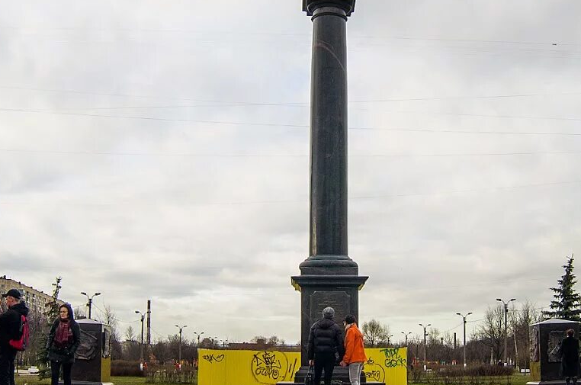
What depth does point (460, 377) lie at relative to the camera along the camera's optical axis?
44717mm

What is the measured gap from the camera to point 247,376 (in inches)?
980

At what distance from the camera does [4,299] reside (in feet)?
51.3

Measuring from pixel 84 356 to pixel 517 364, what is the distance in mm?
45272

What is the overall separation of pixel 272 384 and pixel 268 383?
0.49ft

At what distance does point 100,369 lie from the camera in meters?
24.8

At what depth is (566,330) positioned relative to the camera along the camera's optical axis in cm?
2534

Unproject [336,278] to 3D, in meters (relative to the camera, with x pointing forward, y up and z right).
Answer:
(18.82, -1.81, 0.98)

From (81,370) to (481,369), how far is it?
27391 mm

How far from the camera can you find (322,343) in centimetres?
1659

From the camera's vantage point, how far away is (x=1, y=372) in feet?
46.2

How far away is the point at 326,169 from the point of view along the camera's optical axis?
19619 mm

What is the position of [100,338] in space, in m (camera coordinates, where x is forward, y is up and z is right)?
(24.85, -3.97, -5.18)

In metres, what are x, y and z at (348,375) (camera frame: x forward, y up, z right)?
(18.40, -3.74, 1.19)

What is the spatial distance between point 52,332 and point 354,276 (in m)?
6.28

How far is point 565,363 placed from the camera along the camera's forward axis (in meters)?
23.6
